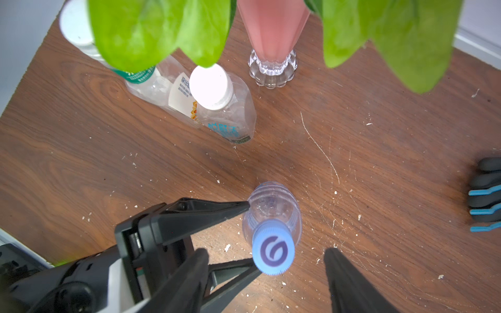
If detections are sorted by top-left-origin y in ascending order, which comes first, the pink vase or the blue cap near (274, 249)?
the pink vase

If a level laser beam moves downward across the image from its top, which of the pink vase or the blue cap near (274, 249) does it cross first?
the pink vase

